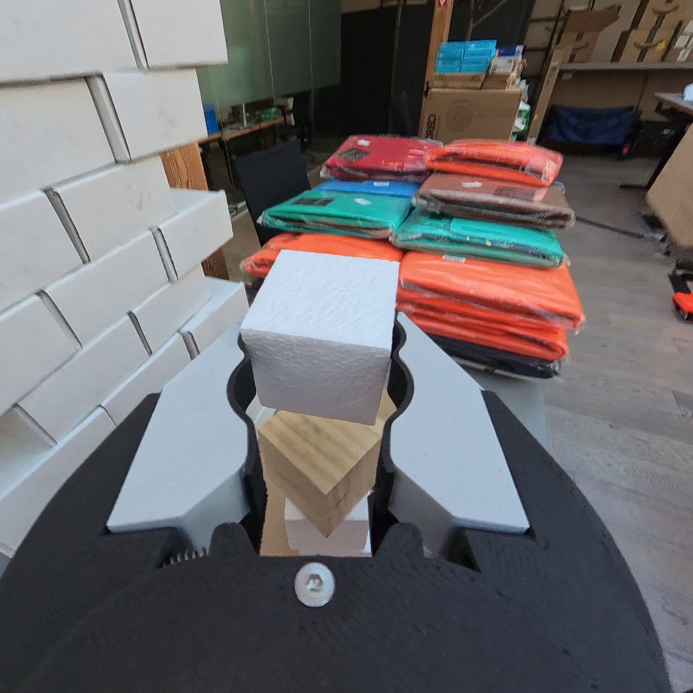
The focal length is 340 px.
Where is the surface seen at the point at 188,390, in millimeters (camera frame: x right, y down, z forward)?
(-44, 12, 91)

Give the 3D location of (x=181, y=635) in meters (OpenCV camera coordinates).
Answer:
(-0.022, 0.039, 0.044)

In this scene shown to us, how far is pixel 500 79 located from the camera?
2.334 m

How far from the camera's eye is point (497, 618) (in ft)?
0.157

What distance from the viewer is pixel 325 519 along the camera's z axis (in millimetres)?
169

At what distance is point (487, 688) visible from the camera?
42 millimetres

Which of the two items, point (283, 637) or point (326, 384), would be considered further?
point (326, 384)

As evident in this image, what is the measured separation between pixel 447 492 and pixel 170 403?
70 millimetres

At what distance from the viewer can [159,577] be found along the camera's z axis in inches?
1.93

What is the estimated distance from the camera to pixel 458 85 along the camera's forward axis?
7.950 ft

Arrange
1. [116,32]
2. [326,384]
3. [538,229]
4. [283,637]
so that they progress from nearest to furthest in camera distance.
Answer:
[283,637] < [326,384] < [116,32] < [538,229]

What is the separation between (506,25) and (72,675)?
608.0 centimetres

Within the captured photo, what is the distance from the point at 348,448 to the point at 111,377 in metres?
0.239

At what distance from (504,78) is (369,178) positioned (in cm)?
191.3

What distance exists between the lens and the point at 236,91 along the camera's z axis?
10.130 feet

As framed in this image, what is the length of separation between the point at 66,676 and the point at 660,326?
9.260 ft

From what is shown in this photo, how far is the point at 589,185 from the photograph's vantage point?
4.261 meters

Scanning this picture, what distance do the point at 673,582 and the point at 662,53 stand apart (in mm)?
6356

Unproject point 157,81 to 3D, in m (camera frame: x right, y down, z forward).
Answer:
(-0.152, -0.210, 0.262)

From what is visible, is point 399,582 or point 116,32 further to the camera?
point 116,32

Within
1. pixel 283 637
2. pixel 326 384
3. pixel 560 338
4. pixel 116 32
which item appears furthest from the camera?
pixel 560 338

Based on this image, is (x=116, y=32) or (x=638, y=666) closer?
(x=638, y=666)

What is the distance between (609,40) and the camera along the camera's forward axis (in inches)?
202.23
